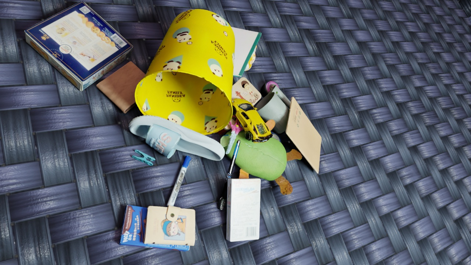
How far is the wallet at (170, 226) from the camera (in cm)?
76.9
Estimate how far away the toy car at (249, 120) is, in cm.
90.9
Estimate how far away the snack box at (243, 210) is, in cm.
86.7
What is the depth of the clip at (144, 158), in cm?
83.5
